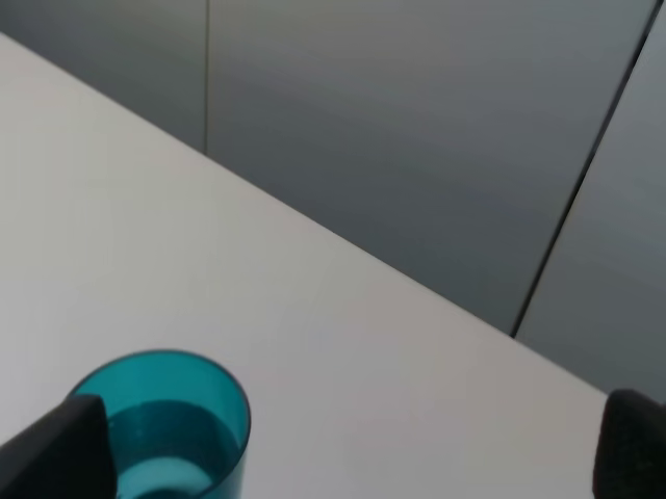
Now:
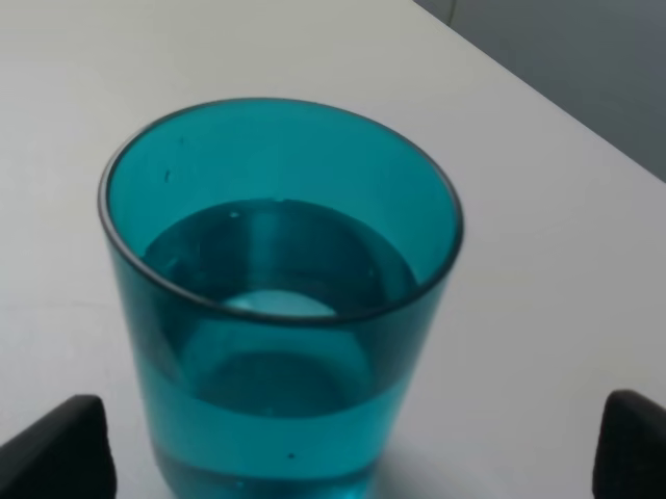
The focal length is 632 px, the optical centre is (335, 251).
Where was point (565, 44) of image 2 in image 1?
[304, 144]
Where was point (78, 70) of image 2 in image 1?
out of view
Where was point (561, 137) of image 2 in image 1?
[313, 247]
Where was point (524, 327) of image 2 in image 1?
[317, 401]
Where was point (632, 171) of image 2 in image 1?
[363, 260]
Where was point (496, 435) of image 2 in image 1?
[314, 479]
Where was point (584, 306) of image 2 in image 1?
[350, 372]
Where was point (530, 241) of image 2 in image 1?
[309, 336]
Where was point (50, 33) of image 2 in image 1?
out of view
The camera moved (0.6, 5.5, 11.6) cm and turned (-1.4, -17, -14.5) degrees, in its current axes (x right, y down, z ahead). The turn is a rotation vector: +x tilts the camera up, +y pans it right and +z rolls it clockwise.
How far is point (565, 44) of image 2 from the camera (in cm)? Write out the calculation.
Same point in image 1: (304, 144)
Lens distortion: small
Corrected for the turn = (304, 144) rotated by (1.4, 17, 14.5) degrees = (525, 144)
Parallax in y = 144 − 44 = 100 px
Pixels from centre = 144 − 251 = -107 px
Depth = (focal length × move down − pixels from centre × move ahead) ÷ parallax = (632 × 5.5 − (-107) × 11.6) ÷ 100 = (3476 − (-1241.2)) ÷ 100 = 4717.2 ÷ 100 = 47.2 cm
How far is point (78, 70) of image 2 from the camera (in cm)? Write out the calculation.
Same point in image 1: out of view, so can't triangulate
Depth ≈ 30.8 cm
